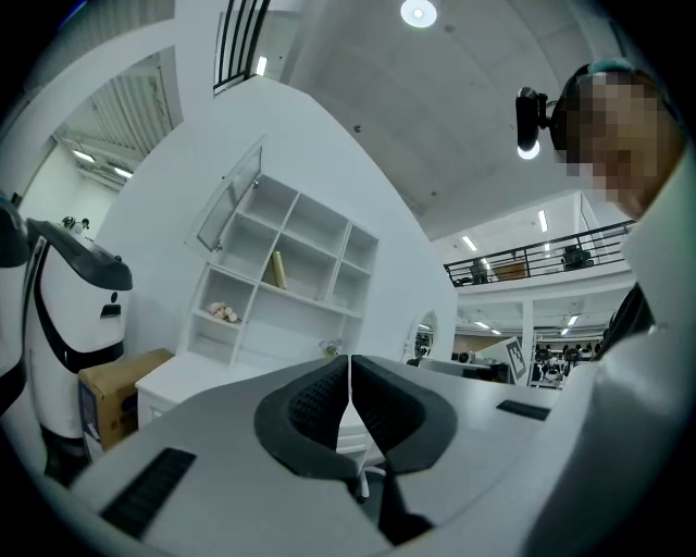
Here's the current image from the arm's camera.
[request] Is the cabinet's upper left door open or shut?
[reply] Open
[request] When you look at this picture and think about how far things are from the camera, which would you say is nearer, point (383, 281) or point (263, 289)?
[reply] point (263, 289)
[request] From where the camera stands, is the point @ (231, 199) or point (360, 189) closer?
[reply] the point @ (231, 199)
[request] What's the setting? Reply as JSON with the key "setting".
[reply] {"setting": "large indoor space with white walls and an upper level"}
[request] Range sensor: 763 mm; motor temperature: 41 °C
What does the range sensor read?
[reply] The range sensor reads 763 mm.
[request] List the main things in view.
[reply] White shelving unit, cardboard box, black gripper jaws, white robots, person, railing, flowers, mirror
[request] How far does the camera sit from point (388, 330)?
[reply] 1.51 m
